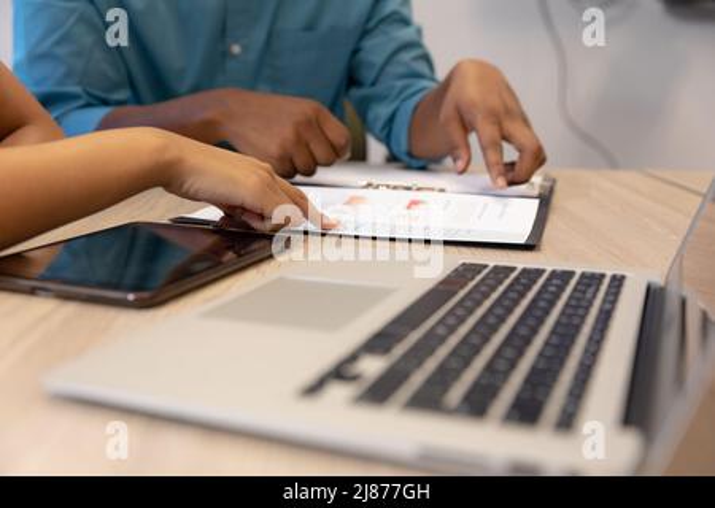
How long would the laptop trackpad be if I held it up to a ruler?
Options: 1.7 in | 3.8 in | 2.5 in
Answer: 3.8 in
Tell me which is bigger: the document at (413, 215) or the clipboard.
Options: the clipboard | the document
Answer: the clipboard
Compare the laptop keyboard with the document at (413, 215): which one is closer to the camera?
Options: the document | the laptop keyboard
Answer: the laptop keyboard
